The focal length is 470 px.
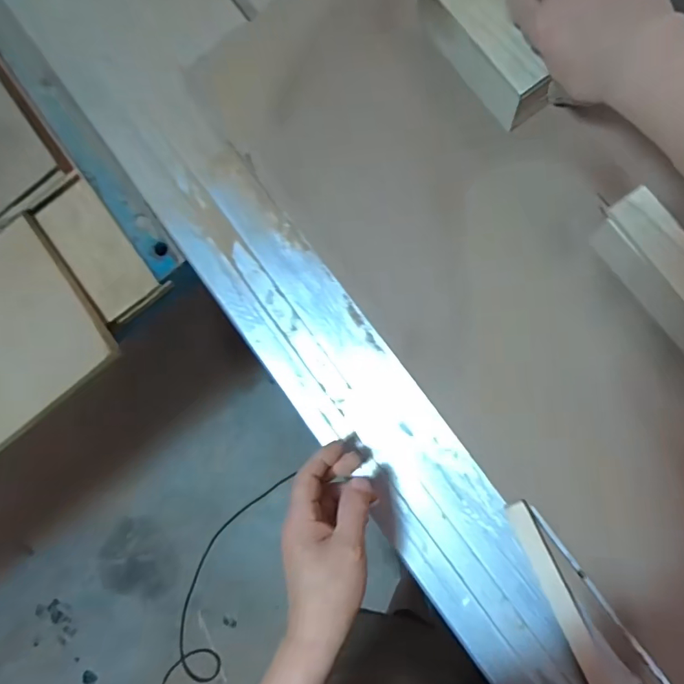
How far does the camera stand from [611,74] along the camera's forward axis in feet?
1.111

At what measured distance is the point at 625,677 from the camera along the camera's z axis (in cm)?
41.5

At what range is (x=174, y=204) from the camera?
0.551m

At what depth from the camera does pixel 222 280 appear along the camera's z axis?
0.531 meters

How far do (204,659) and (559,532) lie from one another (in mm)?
1300

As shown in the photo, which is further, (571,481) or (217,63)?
(217,63)

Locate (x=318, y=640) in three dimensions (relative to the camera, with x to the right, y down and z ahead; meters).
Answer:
(-0.016, 0.231, 0.356)

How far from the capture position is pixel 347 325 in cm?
50.3

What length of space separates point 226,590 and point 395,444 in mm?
1155

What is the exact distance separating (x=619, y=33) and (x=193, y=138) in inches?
16.76

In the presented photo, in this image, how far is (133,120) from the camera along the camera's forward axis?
1.867ft

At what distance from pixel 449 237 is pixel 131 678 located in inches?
64.05

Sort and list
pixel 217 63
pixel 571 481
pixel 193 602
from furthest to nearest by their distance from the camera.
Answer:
pixel 193 602
pixel 217 63
pixel 571 481

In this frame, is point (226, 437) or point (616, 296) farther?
point (226, 437)

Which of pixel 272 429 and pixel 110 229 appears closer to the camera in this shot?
pixel 110 229

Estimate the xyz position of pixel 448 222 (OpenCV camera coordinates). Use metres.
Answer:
(0.110, -0.121, 0.480)

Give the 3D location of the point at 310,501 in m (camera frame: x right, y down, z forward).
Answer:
(-0.025, 0.137, 0.401)

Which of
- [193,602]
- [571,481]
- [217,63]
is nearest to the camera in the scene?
[571,481]

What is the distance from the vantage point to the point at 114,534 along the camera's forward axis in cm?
154.6

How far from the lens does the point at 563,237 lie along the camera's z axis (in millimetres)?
470

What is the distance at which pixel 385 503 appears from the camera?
1.563ft

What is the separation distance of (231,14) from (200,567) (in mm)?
1355

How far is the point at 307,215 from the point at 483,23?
0.245 meters
